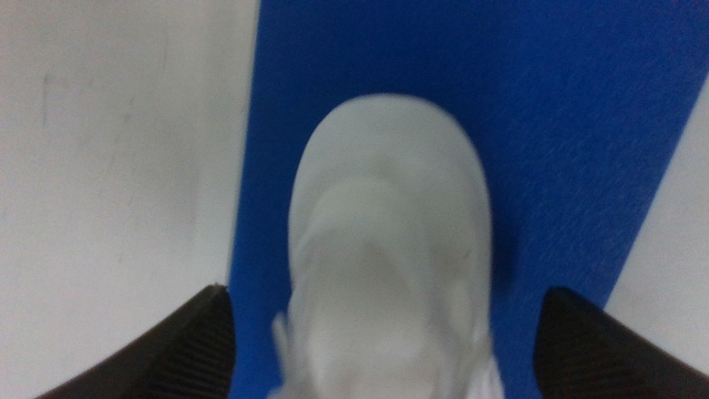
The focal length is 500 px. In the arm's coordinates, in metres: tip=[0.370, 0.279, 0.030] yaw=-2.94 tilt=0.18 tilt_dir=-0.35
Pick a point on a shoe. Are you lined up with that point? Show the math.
Shoe: at (387, 222)
Where the gripper would land: (378, 337)
Error right in the image ≈ 0.001 m
Error up in the image ≈ 0.027 m
Image right, in the arm's axes = (cos(yaw), sin(yaw)) = (cos(-2.94), sin(-2.94)) = (-0.980, -0.200)
Image up, in the arm's axes = (-sin(yaw), cos(yaw)) = (0.200, -0.980)
Move = error right * image right + error up * image up = 0.001 * (-0.980, -0.200) + 0.027 * (0.200, -0.980) = (0.004, -0.027) m
Target = tip + move = (0.370, 0.279) + (0.004, -0.027) = (0.374, 0.252) m
Length of the move = sqrt(0.004^2 + (-0.027)^2) = 0.027 m
Lined up (within 0.02 m)? 0.027 >= 0.02, so no
